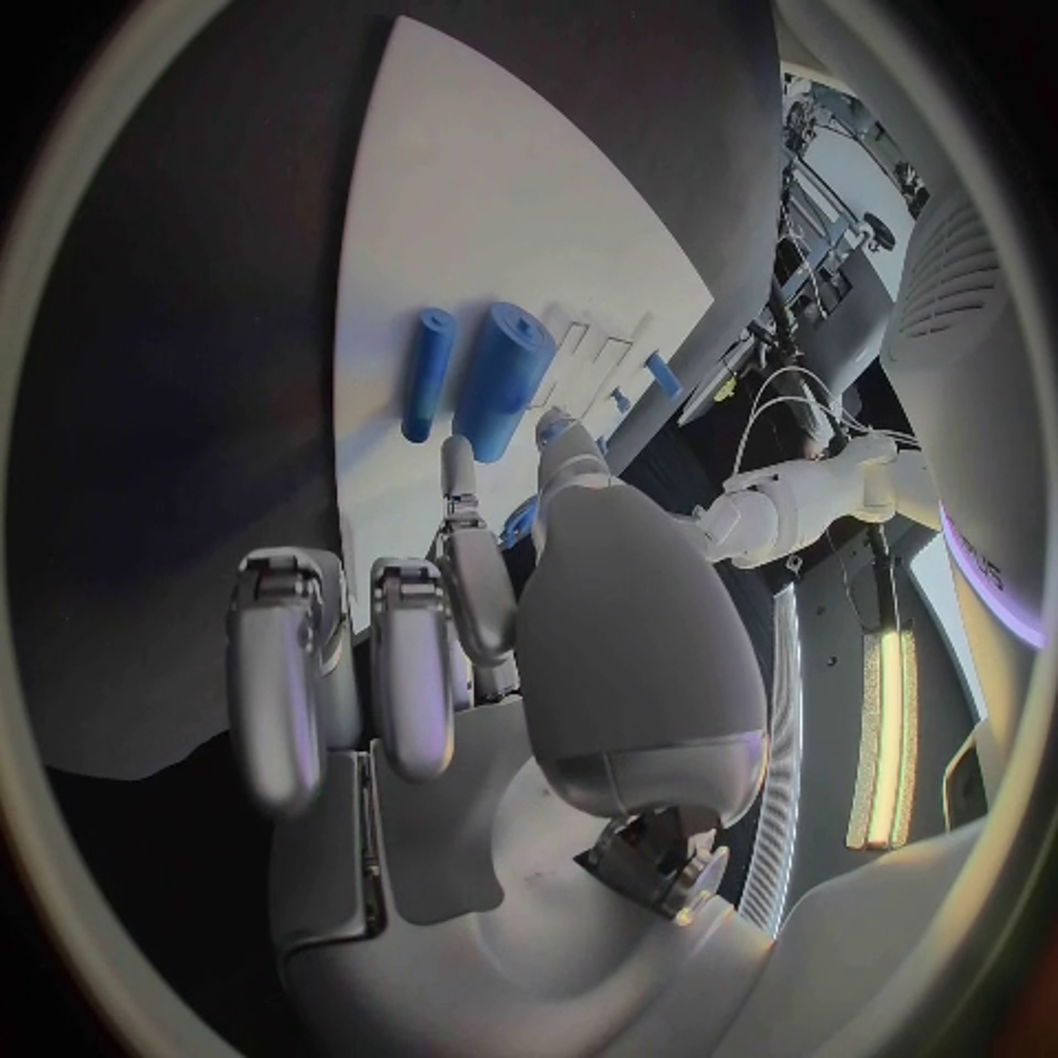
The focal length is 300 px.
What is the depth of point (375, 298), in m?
0.081
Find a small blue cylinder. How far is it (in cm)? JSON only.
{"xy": [512, 353], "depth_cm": 11.1}
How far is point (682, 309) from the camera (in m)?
0.242
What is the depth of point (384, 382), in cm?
11.0
